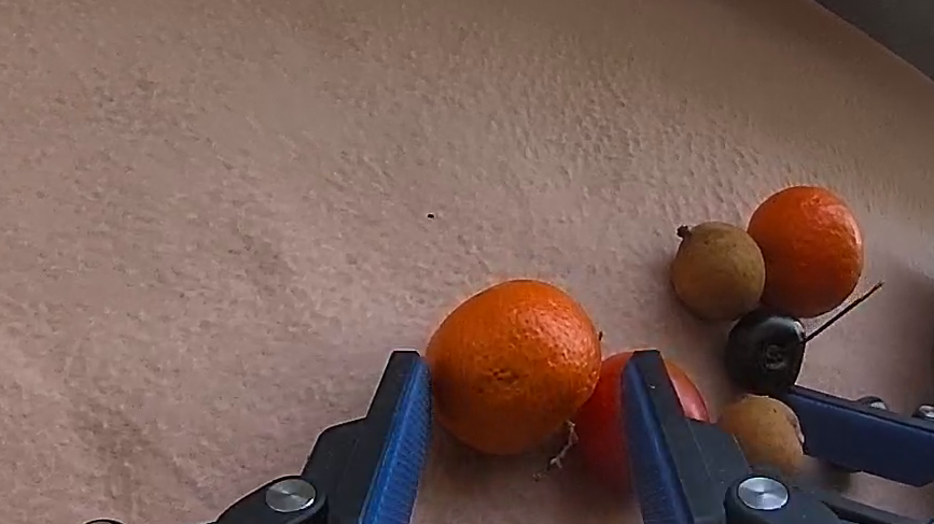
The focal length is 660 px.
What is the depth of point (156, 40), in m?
0.147
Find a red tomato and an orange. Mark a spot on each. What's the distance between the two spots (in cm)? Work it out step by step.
Red tomato: pixel (602, 449), depth ~ 13.1 cm
Orange: pixel (513, 360), depth ~ 11.7 cm
Offset across the image ~ 3.0 cm
Depth offset = 13.1 - 11.7 = 1.4 cm
Straight-line distance = sqrt(offset across the image**2 + depth offset**2) = sqrt(3.0**2 + 1.4**2) = 3.3 cm
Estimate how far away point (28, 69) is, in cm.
12.4
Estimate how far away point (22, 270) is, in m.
0.103
